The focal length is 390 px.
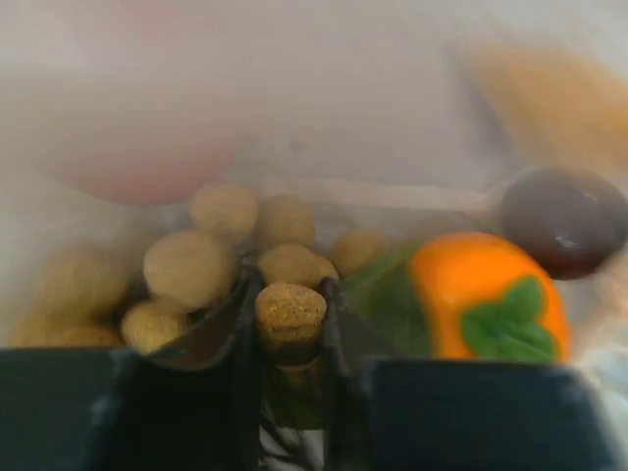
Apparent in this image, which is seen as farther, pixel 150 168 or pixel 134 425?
pixel 150 168

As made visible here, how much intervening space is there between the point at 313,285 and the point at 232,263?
0.102 feet

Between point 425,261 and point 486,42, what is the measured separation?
0.441 ft

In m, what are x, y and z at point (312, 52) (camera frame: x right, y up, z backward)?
(0.000, 0.091, -0.187)

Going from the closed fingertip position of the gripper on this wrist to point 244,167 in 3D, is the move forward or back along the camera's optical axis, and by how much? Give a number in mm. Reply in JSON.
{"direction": "forward", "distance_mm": 35}

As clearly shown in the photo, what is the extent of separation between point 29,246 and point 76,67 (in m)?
0.081

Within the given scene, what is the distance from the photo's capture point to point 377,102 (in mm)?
196

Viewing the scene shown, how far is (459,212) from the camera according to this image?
0.685 ft

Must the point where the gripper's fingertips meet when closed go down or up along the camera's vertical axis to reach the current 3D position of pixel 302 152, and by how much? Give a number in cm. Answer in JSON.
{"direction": "up", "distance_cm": 6.0}

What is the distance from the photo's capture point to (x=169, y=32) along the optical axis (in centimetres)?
17.3

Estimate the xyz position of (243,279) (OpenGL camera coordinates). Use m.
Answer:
(-0.023, -0.014, -0.129)

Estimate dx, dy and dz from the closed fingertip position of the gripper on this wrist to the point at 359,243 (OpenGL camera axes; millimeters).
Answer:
(26, 15, -19)

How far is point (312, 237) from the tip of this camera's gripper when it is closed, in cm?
2.0

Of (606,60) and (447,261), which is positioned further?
(606,60)

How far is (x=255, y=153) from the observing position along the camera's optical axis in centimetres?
18.5

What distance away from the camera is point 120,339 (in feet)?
0.438

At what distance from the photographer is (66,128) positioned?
167mm

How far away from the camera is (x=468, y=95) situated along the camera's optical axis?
0.681ft

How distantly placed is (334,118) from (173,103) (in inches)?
3.02

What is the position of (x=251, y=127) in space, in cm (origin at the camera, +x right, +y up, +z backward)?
(-2.9, 5.3, -18.4)

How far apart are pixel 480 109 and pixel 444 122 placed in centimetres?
2.4

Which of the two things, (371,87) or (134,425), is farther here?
(371,87)

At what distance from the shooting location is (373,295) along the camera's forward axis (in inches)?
6.12

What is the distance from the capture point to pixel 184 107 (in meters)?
0.177

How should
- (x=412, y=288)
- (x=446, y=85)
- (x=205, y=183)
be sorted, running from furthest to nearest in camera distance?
(x=446, y=85)
(x=205, y=183)
(x=412, y=288)

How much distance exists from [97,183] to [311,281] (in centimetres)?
11.1

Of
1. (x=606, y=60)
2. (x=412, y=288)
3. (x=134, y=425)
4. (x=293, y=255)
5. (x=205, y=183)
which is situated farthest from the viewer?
(x=606, y=60)
